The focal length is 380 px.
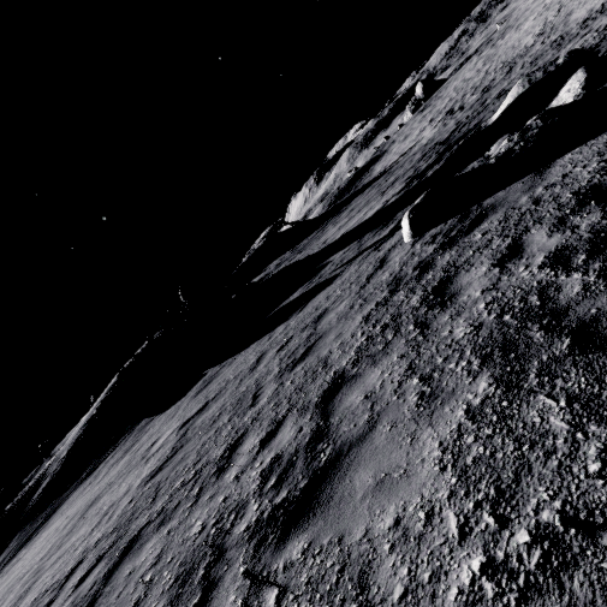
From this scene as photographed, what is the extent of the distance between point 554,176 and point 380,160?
77.2 metres

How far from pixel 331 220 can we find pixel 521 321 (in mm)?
37835

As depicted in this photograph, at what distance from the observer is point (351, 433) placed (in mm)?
4278

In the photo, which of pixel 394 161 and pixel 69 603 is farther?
pixel 394 161

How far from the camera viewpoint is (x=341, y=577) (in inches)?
111

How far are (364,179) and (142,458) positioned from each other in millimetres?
69558

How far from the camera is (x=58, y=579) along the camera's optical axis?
7248 mm

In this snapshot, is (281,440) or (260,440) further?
(260,440)

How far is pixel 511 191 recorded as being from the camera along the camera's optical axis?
7.36 meters

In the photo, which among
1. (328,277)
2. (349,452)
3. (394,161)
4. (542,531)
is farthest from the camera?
(394,161)

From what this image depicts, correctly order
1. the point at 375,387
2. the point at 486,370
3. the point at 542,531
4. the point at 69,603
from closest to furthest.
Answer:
the point at 542,531, the point at 486,370, the point at 375,387, the point at 69,603

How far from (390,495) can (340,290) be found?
746 cm

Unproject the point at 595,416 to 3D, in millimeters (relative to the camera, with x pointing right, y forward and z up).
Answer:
(1829, 2528, -707)

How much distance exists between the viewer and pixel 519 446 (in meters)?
2.71

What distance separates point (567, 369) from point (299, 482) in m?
2.76

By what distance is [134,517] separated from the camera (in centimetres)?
702

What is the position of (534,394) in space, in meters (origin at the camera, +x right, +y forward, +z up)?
(1.73, 3.00, -0.68)

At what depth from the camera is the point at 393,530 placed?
9.34 feet

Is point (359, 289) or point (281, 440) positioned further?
point (359, 289)

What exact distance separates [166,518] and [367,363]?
3957 millimetres

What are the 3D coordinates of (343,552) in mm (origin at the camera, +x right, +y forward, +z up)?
(298, 3005, -1911)

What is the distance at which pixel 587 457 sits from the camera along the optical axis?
2.35 metres

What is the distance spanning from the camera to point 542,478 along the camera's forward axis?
7.95ft
